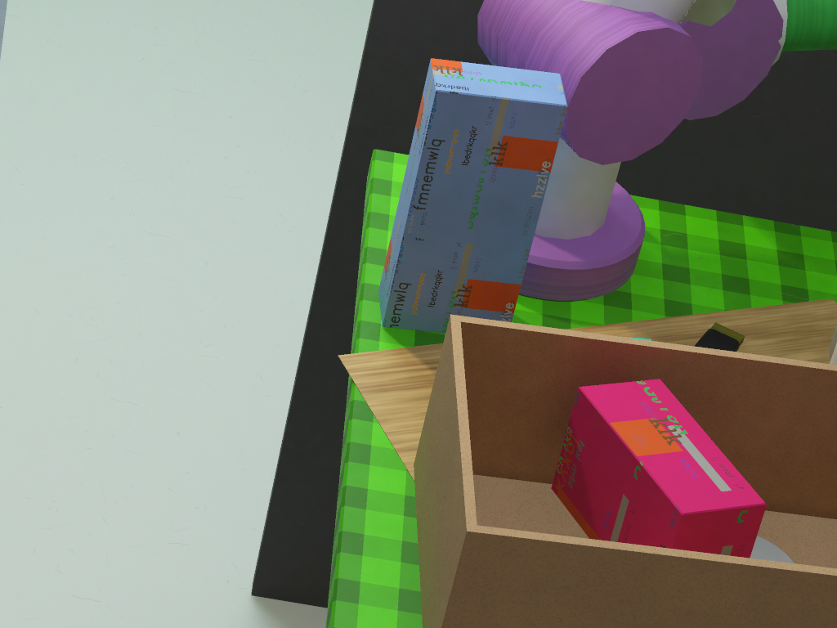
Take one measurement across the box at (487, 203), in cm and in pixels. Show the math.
Real size ≈ 9.2 cm
Edges: (402, 184), (538, 215)
Size in the image = sqrt((538 - 402)^2 + (215 - 184)^2) = 139 px
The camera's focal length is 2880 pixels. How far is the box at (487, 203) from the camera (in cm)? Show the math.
Distance from the camera = focal length * real size / size in the image = 2880 * 9.2 / 139 = 190.6 cm
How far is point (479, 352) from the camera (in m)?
1.761
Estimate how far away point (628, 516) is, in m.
1.690
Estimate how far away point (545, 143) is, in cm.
185.2
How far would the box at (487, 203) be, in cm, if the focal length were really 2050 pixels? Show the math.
Distance from the camera = focal length * real size / size in the image = 2050 * 9.2 / 139 = 135.7 cm
